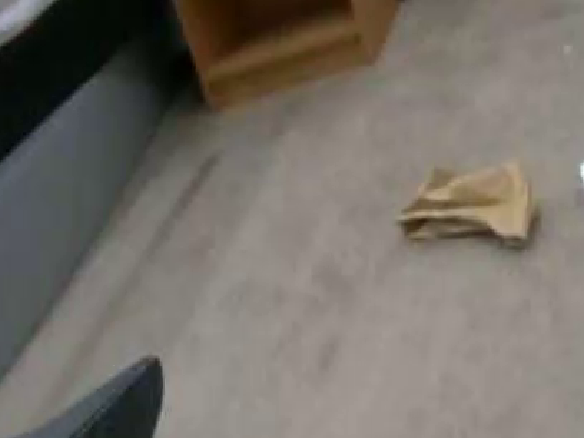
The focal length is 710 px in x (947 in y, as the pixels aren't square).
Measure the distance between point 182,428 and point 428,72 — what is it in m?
0.75

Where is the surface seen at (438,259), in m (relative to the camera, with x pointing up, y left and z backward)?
(-0.038, -0.186, -0.873)

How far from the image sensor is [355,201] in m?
1.07

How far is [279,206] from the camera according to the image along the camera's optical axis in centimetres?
116.9

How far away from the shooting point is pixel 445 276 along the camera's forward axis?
0.84 m

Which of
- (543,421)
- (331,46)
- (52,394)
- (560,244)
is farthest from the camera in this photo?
(331,46)

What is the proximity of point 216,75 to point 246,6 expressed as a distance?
23.8 centimetres

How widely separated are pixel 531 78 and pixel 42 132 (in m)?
0.84

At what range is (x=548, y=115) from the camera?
103.2 centimetres

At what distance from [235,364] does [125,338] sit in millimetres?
235

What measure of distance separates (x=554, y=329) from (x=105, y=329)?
674 mm

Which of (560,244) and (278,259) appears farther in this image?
(278,259)

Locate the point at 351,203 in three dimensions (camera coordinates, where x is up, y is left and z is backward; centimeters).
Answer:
(1.7, -9.4, -107.8)

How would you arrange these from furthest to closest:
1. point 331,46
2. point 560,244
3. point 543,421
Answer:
point 331,46, point 560,244, point 543,421

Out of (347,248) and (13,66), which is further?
(13,66)

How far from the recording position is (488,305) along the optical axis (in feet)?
2.52

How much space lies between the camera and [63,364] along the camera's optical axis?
3.515 feet

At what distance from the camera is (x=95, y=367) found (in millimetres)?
1026

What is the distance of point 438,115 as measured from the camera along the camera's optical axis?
1184 millimetres

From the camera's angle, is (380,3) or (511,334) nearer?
(511,334)

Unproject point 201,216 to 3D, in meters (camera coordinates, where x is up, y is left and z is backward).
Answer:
(0.002, 0.152, -1.261)

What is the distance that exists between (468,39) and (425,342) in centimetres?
74.4

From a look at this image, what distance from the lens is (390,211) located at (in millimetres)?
1009
